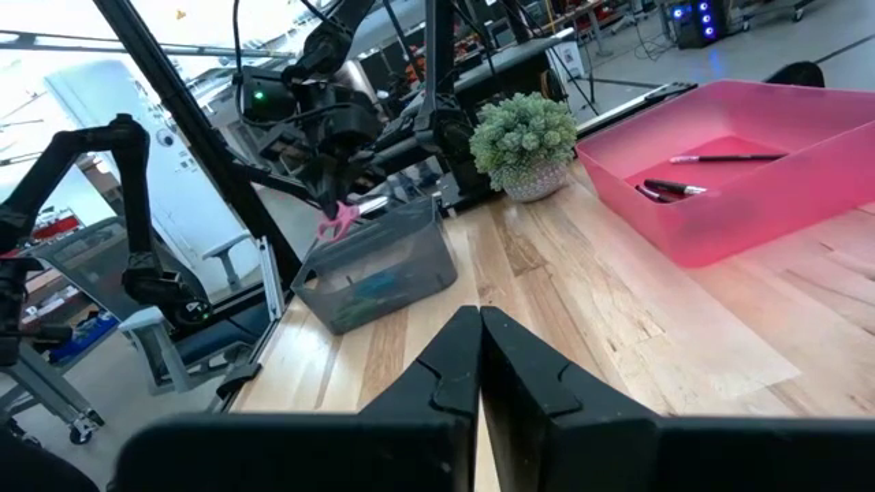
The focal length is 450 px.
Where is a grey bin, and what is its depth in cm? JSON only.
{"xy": [384, 267], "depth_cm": 52.7}
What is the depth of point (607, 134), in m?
0.56
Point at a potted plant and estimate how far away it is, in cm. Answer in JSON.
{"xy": [524, 138], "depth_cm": 56.4}
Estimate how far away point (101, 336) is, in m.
3.74
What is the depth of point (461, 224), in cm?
69.8
